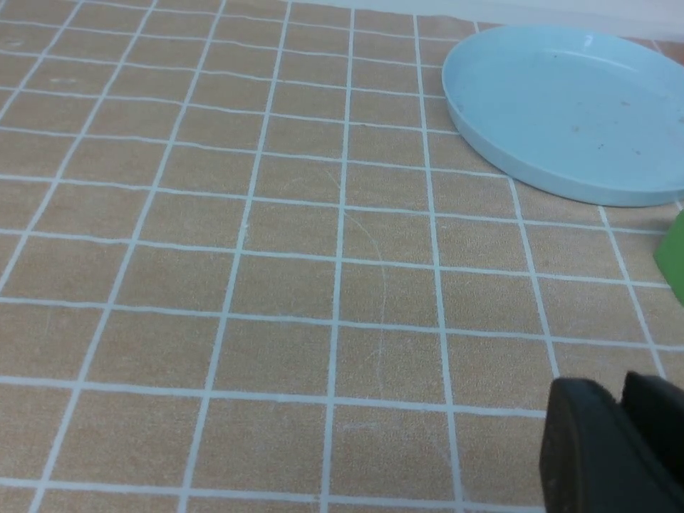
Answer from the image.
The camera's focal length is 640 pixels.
Determine whether point [219, 35] is positioned at a distance of less than 60 cm from the camera.
Yes
Determine whether point [95, 355] is positioned at a distance of less than 50 cm from the camera.
Yes
Determine whether point [623, 293] is positioned at a distance of less than 20 cm from the camera.
No
Determine whether point [655, 303] is positioned at a distance of less than 20 cm from the camera.
No
Determine whether point [569, 169] is positioned at a distance of less than 20 cm from the camera.
No
Determine whether point [152, 380] is positioned at a distance of less than 50 cm from the camera.
Yes
What's the depth to point [601, 30]?
50.9 cm
Can you measure point [601, 30] to point [95, 355]?
45.2 cm
